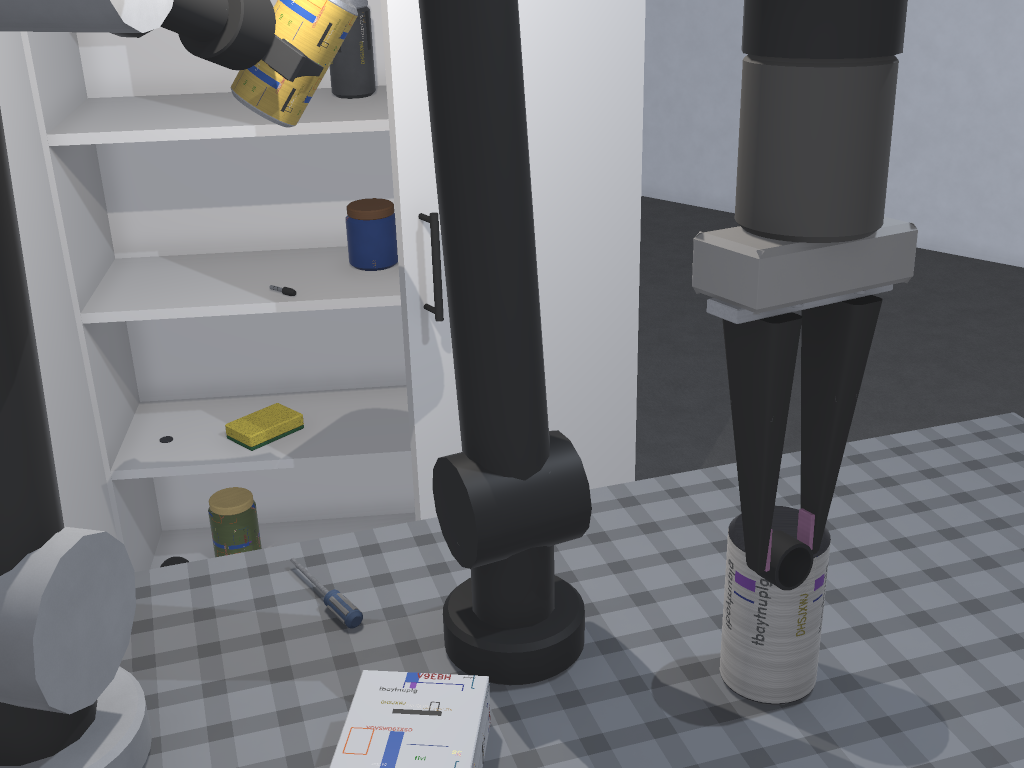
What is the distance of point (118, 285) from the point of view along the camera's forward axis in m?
1.826

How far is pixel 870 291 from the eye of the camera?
1.632 feet

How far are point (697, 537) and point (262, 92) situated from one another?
539 mm

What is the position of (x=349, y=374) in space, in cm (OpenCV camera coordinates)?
(-28.3, -1.7, 207.2)

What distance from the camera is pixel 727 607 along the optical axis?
31.43 inches

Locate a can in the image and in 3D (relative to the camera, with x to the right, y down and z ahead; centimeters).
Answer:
(771, 622), at (16.9, 15.5, 77.3)

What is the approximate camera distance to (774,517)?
2.600 ft

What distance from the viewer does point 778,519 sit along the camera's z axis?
790 millimetres

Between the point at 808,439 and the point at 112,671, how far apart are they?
46.2cm

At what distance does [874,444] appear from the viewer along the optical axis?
3.741 ft

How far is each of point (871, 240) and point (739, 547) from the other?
13.24 inches

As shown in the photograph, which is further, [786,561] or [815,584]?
[815,584]

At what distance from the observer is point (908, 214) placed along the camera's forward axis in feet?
11.602

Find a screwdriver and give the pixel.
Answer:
(335, 601)

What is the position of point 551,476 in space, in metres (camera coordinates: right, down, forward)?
(0.026, 0.062, 0.795)

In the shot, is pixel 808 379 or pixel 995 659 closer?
pixel 808 379

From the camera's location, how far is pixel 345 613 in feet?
2.915

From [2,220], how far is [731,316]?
397mm

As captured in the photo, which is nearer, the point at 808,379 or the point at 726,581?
the point at 808,379
